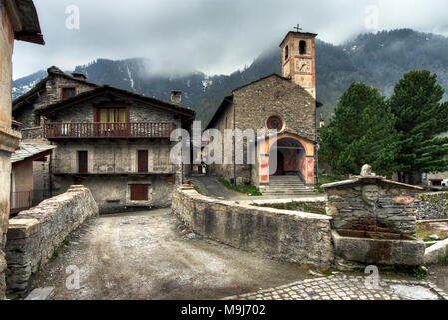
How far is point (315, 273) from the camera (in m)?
4.52
